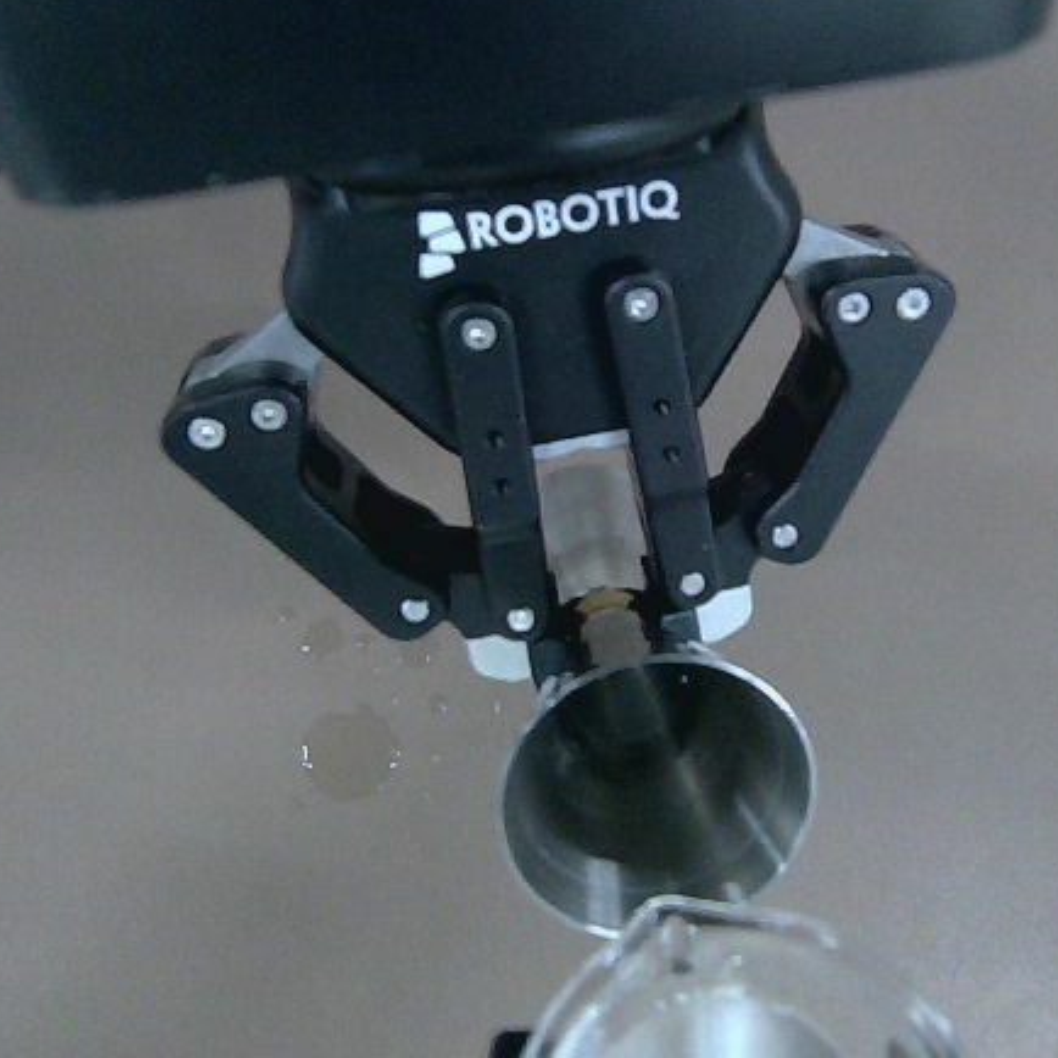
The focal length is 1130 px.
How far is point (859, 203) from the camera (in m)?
0.405
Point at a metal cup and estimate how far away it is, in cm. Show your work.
Pixel: (659, 778)
Edges: (505, 827), (810, 748)
Span in pixels = √((810 − 505)² + (827 − 748)²) = 315 px
Physical span ≈ 5.6 cm
Distance = focal length × physical span / span in pixels = 1130 × 5.6 / 315 = 20.1 cm
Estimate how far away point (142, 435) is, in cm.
36.5
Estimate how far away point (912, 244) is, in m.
0.405
